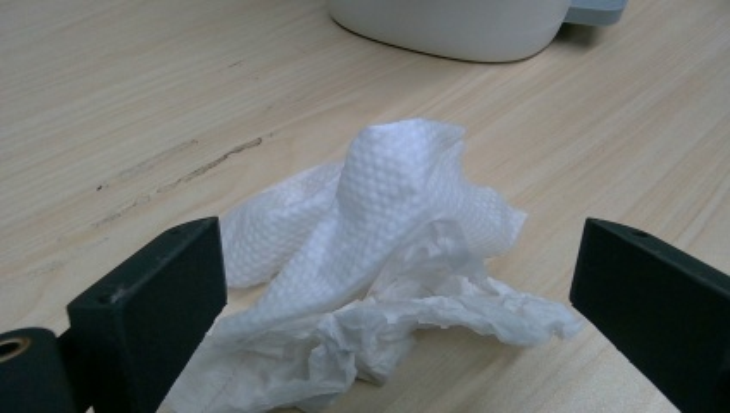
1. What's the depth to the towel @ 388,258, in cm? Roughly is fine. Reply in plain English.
It's about 12 cm away.
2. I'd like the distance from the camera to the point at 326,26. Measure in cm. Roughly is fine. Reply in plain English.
Approximately 29 cm.
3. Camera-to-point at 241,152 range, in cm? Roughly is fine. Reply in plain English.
Its depth is about 21 cm.
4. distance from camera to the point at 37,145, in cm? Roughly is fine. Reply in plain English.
Depth: 22 cm.
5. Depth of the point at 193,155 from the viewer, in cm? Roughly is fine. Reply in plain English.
Somewhere near 21 cm.
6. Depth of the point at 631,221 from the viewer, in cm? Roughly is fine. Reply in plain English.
The depth is 17 cm.
